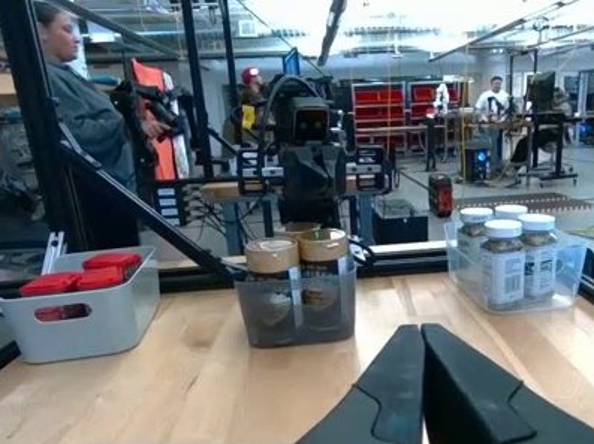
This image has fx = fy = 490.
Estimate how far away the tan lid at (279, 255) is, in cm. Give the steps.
Physical size ≈ 5.6 cm
Opposite edges: (246, 255), (298, 255)
Apparent size = 298 - 246 = 52 px
Distance from the camera = focal length · physical size / apparent size = 490 · 5.6 / 52 = 52.8 cm
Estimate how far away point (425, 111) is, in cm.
485.1
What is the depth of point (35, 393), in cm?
48.3
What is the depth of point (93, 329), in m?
0.543
